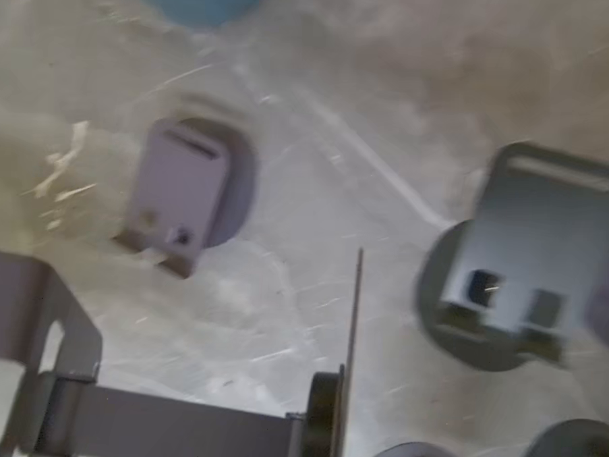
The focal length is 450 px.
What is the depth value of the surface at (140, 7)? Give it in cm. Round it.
35 cm
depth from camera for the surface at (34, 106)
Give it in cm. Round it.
36 cm
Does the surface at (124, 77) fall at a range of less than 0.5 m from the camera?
yes
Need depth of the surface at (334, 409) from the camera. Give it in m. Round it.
0.09 m
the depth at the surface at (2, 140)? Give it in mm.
364 mm
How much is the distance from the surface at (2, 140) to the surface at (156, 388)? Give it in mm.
220 mm
